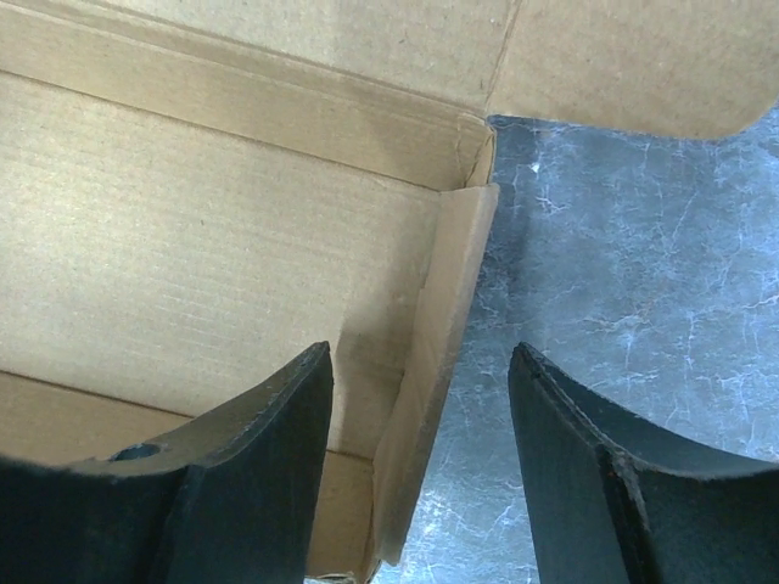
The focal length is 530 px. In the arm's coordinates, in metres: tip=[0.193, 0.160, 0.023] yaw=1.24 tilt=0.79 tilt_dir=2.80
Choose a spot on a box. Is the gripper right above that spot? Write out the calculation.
Box: at (211, 194)
Spot straight below the gripper: (420, 352)
Error right in the picture ≈ -0.063 m
Error up in the picture ≈ 0.046 m
Picture right, in the arm's axes = (cos(yaw), sin(yaw)) = (cos(1.24), sin(1.24)) = (0.325, 0.946)
Picture up, in the arm's axes = (-sin(yaw), cos(yaw)) = (-0.946, 0.325)
Move = error right · picture right + error up · picture up = -0.063 · (0.325, 0.946) + 0.046 · (-0.946, 0.325) = (-0.064, -0.045) m
Target = tip + move = (0.193, 0.160) + (-0.064, -0.045) = (0.129, 0.115) m
Distance to move = √((-0.064)² + (-0.045)²) = 0.078 m
Lined up (within 0.02 m)? 0.078 ≥ 0.02, so no
